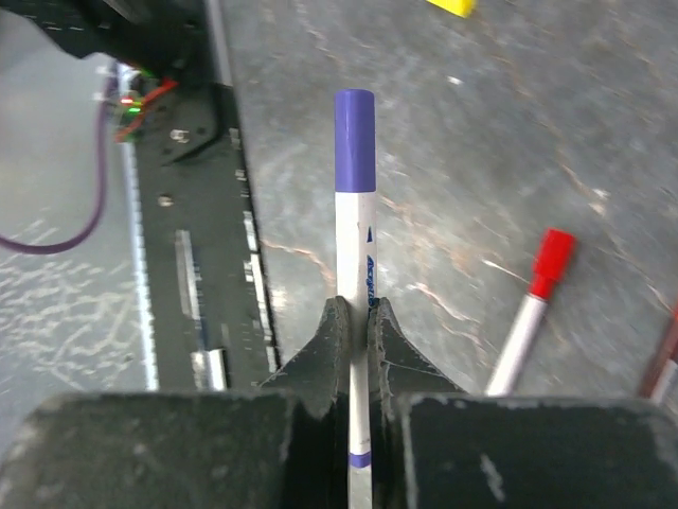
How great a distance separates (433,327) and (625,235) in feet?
0.352

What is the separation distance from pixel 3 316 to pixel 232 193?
13.02 inches

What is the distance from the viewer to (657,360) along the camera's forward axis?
0.193 m

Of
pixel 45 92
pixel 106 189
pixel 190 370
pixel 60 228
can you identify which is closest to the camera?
pixel 190 370

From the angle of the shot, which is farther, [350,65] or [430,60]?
[350,65]

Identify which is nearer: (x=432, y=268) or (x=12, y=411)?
(x=432, y=268)

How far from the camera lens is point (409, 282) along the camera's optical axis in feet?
0.873

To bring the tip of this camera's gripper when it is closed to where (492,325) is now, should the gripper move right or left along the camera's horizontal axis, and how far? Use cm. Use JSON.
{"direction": "right", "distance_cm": 7.4}

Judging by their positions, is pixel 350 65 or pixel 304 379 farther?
pixel 350 65

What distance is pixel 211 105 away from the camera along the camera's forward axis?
0.360m

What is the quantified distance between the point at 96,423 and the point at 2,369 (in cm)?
56.9

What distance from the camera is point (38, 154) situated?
50.4 cm

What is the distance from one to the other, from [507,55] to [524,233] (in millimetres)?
102

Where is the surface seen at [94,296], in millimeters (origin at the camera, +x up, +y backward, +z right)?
(-37, -420, -216)

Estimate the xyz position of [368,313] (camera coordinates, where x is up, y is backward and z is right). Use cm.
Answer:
(-1.7, -13.0, 0.9)

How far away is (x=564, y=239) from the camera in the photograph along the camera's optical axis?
21.6 centimetres

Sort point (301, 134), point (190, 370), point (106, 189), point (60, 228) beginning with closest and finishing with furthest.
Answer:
point (301, 134)
point (190, 370)
point (106, 189)
point (60, 228)

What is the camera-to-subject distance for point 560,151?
9.05 inches

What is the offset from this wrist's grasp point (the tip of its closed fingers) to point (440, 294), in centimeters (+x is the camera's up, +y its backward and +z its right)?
(-0.5, -10.6, 4.9)

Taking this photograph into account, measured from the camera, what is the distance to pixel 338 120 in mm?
136

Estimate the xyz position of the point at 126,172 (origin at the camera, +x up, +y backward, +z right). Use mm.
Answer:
(73, -418, -187)

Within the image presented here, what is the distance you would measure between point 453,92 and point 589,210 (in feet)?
0.339

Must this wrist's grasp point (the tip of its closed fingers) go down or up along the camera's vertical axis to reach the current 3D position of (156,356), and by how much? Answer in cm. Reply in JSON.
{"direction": "down", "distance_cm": 6.3}

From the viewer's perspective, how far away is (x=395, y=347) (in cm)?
9.9

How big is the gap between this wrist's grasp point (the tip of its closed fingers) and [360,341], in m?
0.045

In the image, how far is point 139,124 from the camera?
40.6 centimetres

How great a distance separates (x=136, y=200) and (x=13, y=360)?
0.228 meters
